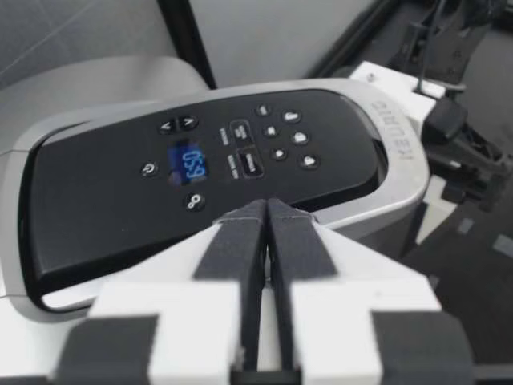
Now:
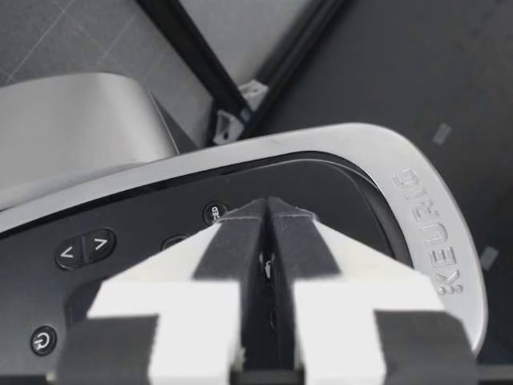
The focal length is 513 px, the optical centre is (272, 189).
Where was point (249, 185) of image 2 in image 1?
[283, 99]
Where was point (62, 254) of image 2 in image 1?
[161, 128]
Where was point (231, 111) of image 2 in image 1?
hidden
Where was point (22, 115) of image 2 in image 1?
[122, 72]
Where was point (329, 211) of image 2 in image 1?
[333, 114]
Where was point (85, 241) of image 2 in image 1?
[177, 121]
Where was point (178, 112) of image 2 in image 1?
hidden
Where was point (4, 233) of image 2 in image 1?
[115, 123]
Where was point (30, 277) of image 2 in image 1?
[137, 141]
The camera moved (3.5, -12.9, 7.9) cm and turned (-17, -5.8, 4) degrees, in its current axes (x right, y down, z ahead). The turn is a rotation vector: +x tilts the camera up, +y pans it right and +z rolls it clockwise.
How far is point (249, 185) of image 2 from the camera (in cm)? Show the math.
In image 1: (283, 99)
Lens distortion: small
Without the rotation = (283, 99) rotated by (17, 5.8, -4) degrees = (327, -76)
Shift in y = -76 - 185 = -261 px
Pixels from centre = -76 - 189 = -265 px
Depth = (focal length * move down - pixels from centre * move ahead) / shift = (513 * (-12.9) - (-265) * 7.9) / (-261) = (-6617.7 - (-2093.5)) / (-261) = -4524.2 / (-261) = 17.3 cm
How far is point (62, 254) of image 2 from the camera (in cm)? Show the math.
In image 1: (161, 128)
Lens distortion: small
Without the rotation = (161, 128) rotated by (17, 5.8, -4) degrees = (198, -27)
Shift in y = -27 - 254 = -281 px
Pixels from centre = -27 - 189 = -216 px
Depth = (focal length * move down - pixels from centre * move ahead) / shift = (513 * (-12.9) - (-216) * 7.9) / (-281) = (-6617.7 - (-1706.4)) / (-281) = -4911.3 / (-281) = 17.5 cm
